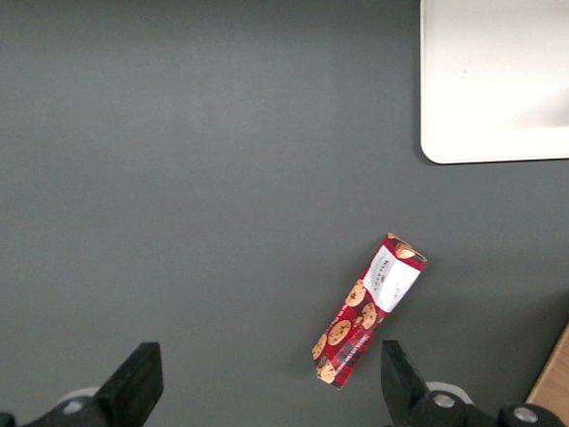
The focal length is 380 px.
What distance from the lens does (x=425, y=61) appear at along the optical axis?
56.2cm

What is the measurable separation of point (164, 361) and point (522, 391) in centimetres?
61.8

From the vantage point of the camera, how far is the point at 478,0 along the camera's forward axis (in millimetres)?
547

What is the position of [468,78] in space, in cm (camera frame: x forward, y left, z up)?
(56.2, -27.7, 20.4)

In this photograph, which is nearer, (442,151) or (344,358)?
(344,358)

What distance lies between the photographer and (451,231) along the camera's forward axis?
0.59 meters

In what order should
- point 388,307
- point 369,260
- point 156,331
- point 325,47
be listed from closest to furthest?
1. point 388,307
2. point 325,47
3. point 369,260
4. point 156,331

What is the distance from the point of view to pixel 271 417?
656mm

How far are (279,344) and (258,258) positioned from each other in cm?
15.5

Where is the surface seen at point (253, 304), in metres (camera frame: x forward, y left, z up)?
(0.629, 0.052, -0.153)

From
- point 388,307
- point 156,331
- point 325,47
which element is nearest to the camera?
point 388,307

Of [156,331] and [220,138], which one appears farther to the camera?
[156,331]

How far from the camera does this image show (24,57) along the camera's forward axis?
0.60 meters

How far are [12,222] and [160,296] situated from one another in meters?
0.27

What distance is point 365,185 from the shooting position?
592mm

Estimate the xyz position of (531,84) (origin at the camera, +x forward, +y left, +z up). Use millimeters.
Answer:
(558, -372, 195)

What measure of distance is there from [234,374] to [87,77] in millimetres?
540

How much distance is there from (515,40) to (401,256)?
36.6cm

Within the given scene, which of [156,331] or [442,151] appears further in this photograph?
[156,331]

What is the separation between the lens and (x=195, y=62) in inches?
22.95

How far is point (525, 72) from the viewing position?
1.824ft

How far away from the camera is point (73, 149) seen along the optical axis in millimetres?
612

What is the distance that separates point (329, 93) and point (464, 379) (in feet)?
1.73
